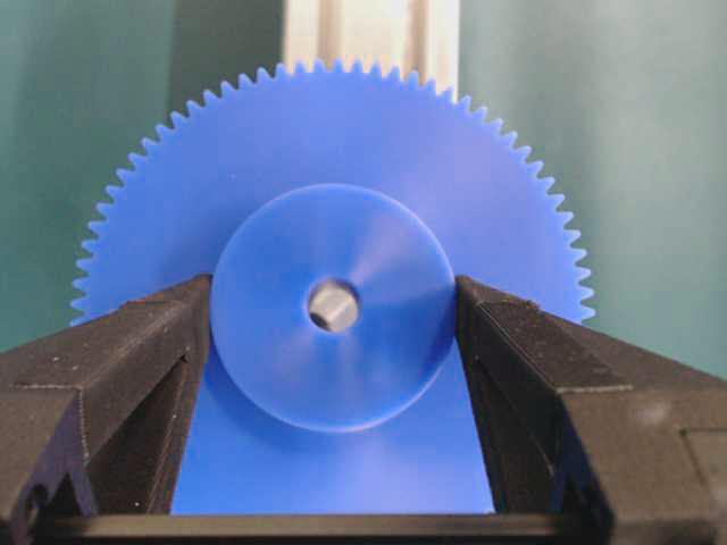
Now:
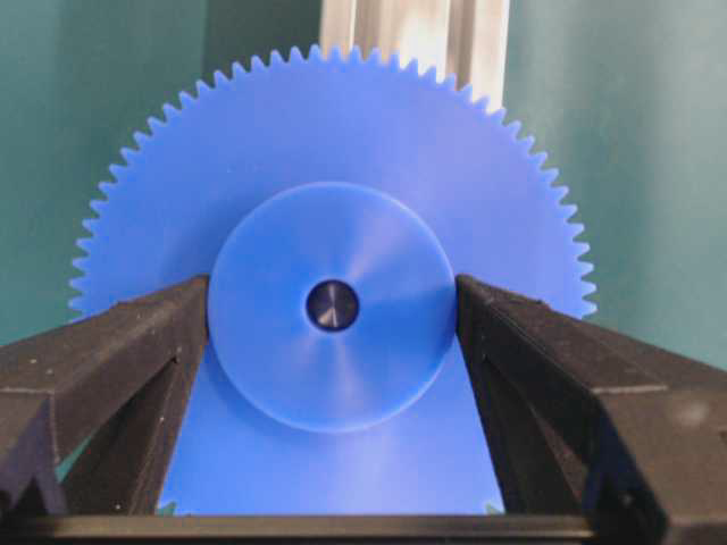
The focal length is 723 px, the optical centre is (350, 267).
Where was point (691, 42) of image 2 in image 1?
out of view
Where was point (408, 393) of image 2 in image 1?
moved
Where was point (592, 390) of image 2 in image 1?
on the gripper
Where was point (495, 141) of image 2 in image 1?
moved
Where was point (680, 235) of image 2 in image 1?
out of view
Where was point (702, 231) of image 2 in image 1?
out of view
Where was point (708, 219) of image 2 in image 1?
out of view
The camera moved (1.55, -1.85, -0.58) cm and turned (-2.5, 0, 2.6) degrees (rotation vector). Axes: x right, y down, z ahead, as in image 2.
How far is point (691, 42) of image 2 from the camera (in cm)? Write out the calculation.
In image 1: out of view, so can't triangulate
Depth ≈ 21.8 cm
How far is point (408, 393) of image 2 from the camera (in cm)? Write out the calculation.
In image 1: it moved, so can't triangulate
Depth ≈ 16.1 cm
